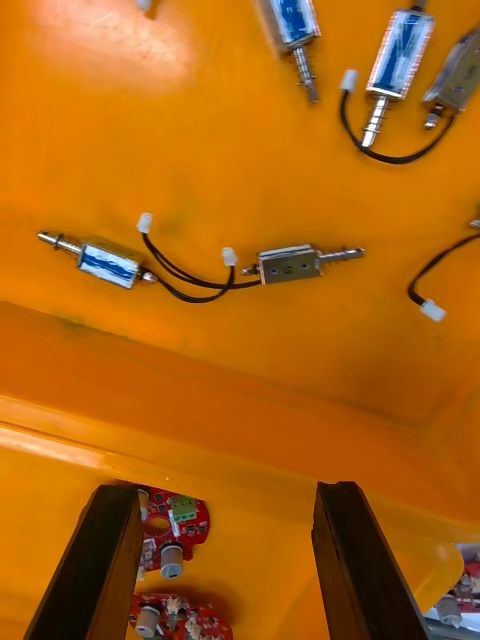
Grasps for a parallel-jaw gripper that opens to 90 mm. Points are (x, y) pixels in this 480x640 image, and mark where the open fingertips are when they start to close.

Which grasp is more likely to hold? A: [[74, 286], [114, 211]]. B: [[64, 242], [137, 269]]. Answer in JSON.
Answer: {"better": "A", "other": "too_narrow"}

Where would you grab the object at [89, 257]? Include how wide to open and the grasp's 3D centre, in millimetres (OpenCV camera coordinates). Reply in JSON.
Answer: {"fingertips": [[92, 288], [111, 221]], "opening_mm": 39, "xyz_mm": [-67, -28, 203]}

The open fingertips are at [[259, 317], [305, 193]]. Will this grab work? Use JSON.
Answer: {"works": true}

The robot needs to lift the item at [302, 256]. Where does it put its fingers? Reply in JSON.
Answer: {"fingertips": [[306, 221], [314, 290]]}

